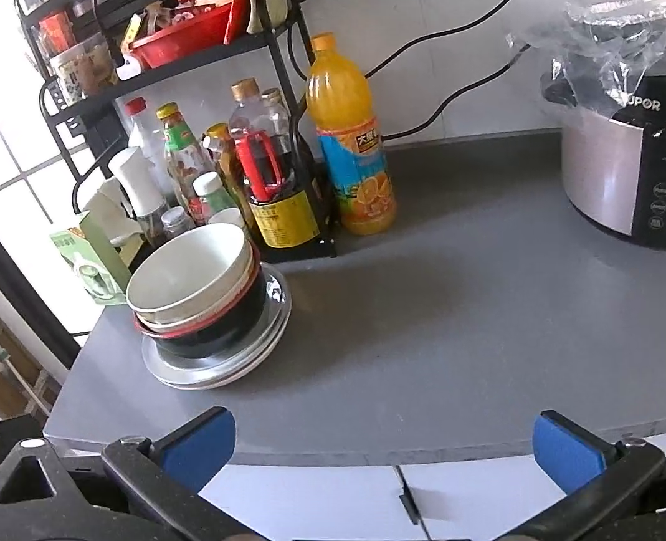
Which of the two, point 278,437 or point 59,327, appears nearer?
point 278,437

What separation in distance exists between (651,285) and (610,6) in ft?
1.232

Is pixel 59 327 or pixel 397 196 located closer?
pixel 397 196

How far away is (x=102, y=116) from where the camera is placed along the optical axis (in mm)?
737

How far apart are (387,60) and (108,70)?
0.451m

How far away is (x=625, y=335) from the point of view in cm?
42.1

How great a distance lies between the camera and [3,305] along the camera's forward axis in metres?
1.226

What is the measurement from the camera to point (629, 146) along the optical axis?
42.2 centimetres

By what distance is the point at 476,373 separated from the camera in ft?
1.467

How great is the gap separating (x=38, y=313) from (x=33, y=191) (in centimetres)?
46.4

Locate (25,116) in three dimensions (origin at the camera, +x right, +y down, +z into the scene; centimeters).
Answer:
(-68.5, -34.7, 81.6)

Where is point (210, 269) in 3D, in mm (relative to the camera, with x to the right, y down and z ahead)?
(-150, -2, 553)

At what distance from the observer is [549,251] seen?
54.7 centimetres

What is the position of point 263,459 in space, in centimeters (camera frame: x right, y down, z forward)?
(-7.7, 19.6, 45.4)

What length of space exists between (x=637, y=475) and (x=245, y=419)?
1.522 feet

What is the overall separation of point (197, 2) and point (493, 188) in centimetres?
53.2

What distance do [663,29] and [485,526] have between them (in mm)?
662

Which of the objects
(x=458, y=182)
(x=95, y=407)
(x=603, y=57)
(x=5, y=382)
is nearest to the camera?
(x=603, y=57)

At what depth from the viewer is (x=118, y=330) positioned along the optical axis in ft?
2.227

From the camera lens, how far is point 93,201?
739 millimetres

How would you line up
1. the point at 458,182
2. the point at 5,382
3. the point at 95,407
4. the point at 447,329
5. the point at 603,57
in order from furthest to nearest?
the point at 5,382, the point at 458,182, the point at 95,407, the point at 447,329, the point at 603,57

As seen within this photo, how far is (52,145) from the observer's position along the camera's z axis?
0.862 metres

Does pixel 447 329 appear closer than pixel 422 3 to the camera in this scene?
Yes
